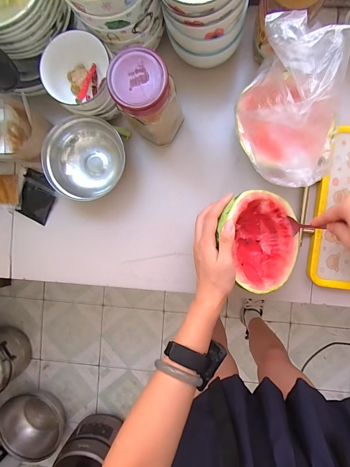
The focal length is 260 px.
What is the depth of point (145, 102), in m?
0.380
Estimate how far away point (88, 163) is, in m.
0.448
